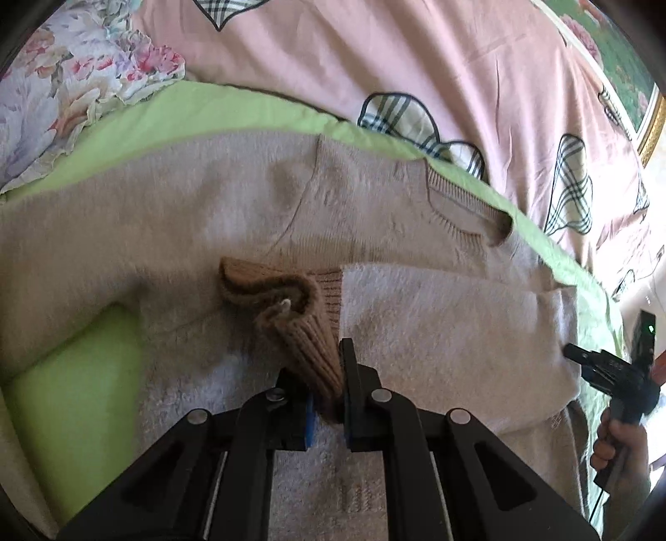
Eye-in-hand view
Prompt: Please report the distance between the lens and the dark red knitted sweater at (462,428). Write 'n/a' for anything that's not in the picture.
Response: n/a

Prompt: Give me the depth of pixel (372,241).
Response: I'd estimate 17.6cm.

